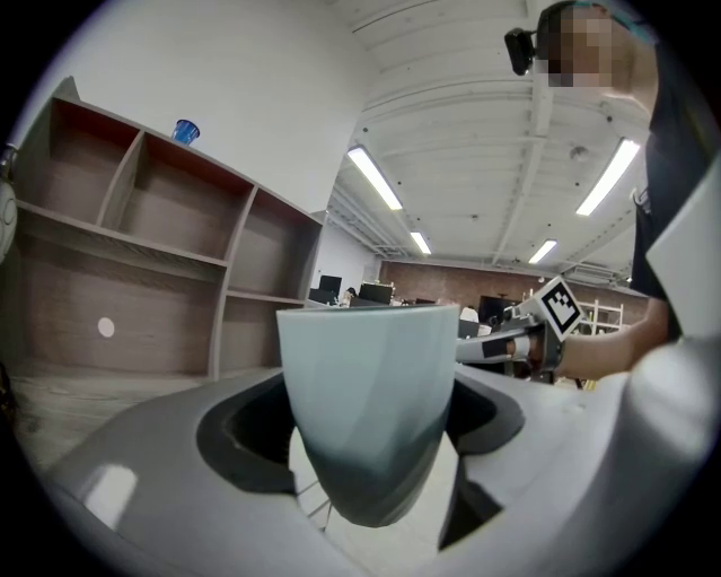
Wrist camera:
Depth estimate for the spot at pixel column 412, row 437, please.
7.1 cm
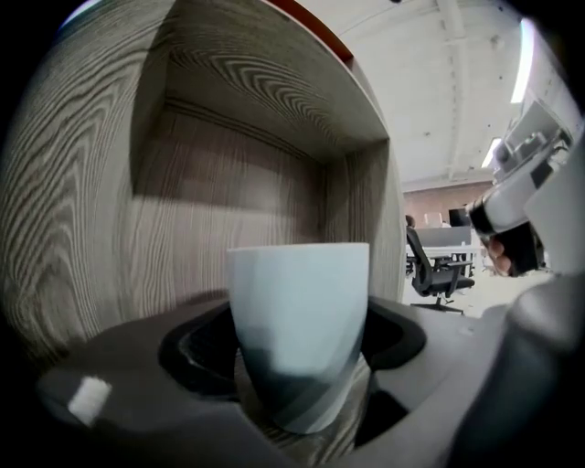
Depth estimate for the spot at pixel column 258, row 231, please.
15.5 cm
